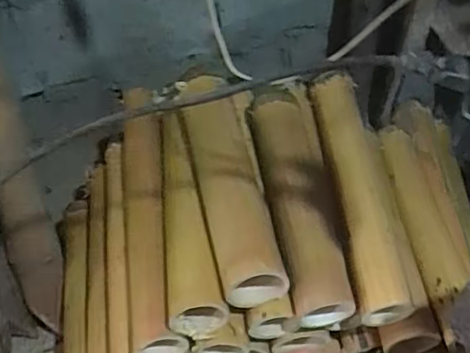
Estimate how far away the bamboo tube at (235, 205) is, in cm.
71.4
